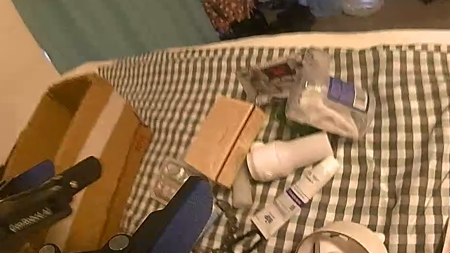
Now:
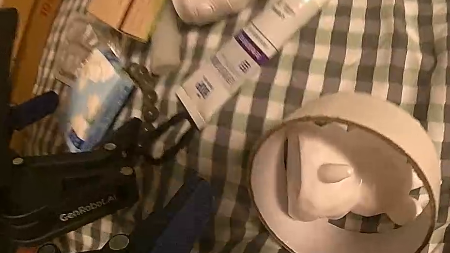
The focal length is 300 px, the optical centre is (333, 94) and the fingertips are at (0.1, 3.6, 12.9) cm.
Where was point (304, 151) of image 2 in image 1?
[320, 247]
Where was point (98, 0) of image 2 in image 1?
[193, 156]
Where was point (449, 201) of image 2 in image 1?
out of view
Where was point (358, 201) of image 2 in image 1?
out of view
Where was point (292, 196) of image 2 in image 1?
out of view
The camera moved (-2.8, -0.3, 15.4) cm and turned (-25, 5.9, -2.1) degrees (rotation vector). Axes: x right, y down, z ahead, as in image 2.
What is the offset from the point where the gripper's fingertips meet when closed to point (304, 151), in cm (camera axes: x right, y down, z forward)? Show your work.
In image 1: (320, 247)
Lens distortion: too large to triangulate
Depth ≈ 12.0 cm
Right of the camera = (x - centre x) * depth / focal length = (304 - 333) * 12.0 / 300 = -1.2 cm
Down from the camera = (y - centre y) * depth / focal length = (151 - 94) * 12.0 / 300 = 2.3 cm
Offset = (right, down, depth) - fingertips = (-1.2, 2.3, 12.0) - (0.1, 3.6, 12.9) = (-1.3, -1.3, -0.9) cm
Between the fingers? maybe
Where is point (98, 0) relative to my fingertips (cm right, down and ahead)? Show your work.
In image 1: (193, 156)
Lens distortion: too large to triangulate
Depth ≈ 16.9 cm
Right of the camera ≈ -18.1 cm
Down from the camera ≈ -7.3 cm
Offset = (right, down, depth) - fingertips = (-18.1, -7.3, 16.9) - (0.1, 3.6, 12.9) = (-18.2, -10.9, 4.0) cm
Between the fingers? no
